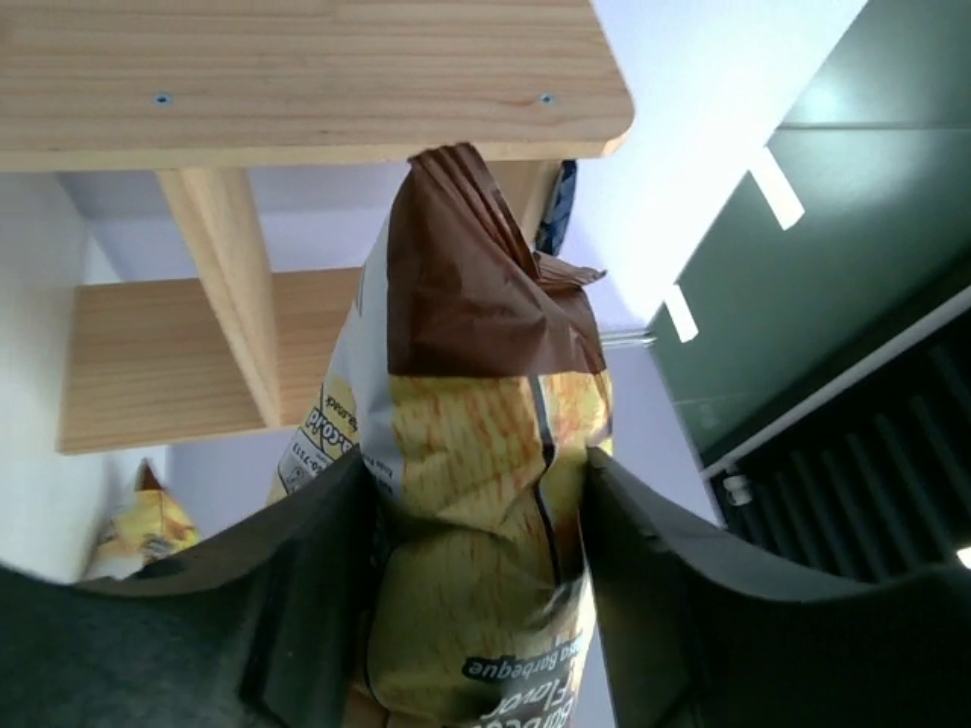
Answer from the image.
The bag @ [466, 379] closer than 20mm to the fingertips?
no
